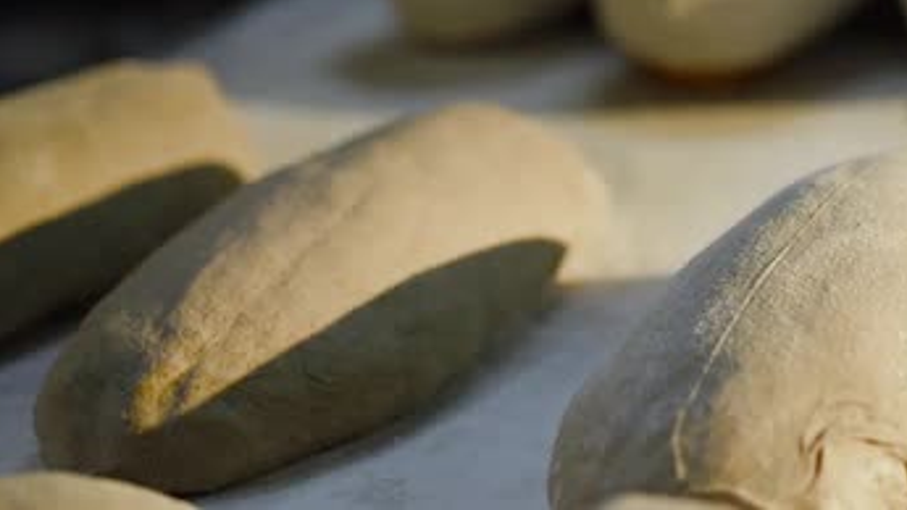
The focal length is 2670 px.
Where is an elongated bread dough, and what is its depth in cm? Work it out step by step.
Pixel: (322, 301)
Opposite edges: (43, 453), (579, 159)
Apparent size = √((579 - 43)² + (453 - 159)²) = 611 px
Physical size ≈ 23.0 cm
Depth = focal length × physical size / apparent size = 2670 × 23.0 / 611 = 100.5 cm
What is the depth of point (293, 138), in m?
1.301
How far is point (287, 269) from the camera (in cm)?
100.4
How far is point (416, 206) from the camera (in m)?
1.044
